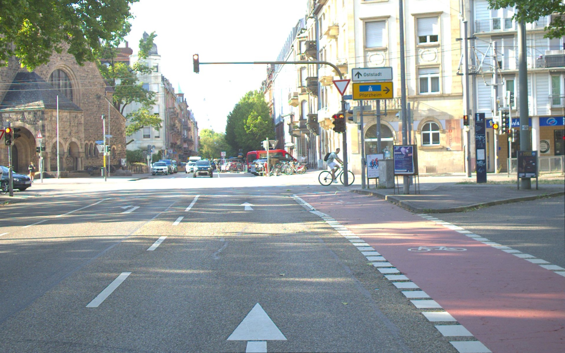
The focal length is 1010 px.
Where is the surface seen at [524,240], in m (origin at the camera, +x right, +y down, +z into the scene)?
(4.09, 1.13, 16.90)

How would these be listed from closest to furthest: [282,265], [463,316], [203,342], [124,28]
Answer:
[203,342]
[463,316]
[282,265]
[124,28]

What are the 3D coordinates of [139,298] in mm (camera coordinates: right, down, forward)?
(-1486, 1317, 10654)

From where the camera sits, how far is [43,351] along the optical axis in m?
7.74

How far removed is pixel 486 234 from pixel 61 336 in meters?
11.1

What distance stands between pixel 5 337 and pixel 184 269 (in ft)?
16.3

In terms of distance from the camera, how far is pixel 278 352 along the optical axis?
304 inches

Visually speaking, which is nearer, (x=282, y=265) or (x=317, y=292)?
(x=317, y=292)

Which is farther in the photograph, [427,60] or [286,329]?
[427,60]

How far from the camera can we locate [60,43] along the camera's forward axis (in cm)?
4888

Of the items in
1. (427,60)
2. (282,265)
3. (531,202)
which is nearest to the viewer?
(282,265)

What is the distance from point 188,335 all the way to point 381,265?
5417 millimetres

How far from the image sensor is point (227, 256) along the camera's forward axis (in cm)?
1476

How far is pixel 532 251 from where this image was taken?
48.9ft

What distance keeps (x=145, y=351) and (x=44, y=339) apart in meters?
0.98

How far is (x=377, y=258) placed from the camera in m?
14.1

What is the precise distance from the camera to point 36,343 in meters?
8.03

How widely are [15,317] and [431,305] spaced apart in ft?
13.1

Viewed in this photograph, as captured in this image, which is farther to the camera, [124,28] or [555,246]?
[124,28]

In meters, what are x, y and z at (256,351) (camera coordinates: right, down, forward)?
(-0.18, 1.37, 7.75)

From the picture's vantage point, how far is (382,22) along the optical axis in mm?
74637

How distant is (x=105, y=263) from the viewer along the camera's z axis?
14.0m

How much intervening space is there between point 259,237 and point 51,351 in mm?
10383
